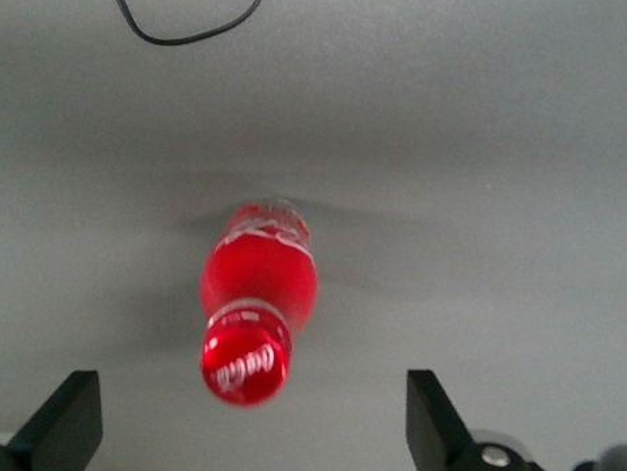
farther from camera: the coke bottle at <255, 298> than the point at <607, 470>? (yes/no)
yes
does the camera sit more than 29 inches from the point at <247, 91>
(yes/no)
no
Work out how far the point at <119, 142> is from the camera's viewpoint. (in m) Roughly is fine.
0.31 metres
